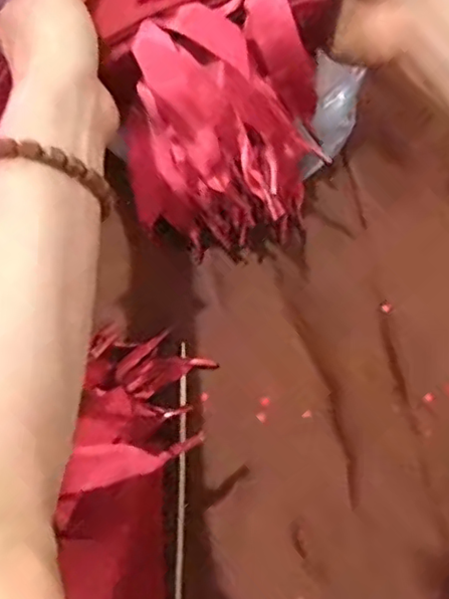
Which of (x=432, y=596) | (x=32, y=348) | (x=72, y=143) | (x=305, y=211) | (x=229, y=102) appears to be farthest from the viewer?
(x=305, y=211)

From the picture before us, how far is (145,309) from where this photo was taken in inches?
15.60

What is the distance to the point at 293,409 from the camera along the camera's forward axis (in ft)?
1.250

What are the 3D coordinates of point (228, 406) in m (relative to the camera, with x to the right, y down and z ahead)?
(0.003, 0.068, 0.384)

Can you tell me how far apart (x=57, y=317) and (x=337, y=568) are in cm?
23.9

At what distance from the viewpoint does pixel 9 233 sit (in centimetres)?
24.6

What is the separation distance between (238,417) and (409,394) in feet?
0.363

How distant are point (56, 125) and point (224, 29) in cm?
10.4

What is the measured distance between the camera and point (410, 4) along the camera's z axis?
29.5 cm

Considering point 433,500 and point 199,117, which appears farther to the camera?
point 433,500

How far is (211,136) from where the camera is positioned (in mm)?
327

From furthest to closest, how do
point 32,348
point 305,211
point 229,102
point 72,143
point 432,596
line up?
point 305,211
point 432,596
point 229,102
point 72,143
point 32,348

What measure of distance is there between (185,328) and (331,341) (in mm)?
95

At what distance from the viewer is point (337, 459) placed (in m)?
0.374

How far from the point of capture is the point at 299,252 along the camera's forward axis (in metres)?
0.400

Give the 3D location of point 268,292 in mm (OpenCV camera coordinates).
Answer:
(30, -4, 393)

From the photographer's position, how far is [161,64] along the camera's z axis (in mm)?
311

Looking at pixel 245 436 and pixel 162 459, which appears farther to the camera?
pixel 245 436

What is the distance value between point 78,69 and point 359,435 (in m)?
0.262

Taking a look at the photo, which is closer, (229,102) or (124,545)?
(229,102)

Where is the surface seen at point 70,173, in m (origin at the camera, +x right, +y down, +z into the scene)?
(-0.065, -0.054, 0.266)

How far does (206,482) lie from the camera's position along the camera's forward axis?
0.380m

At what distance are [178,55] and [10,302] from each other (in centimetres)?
15.7
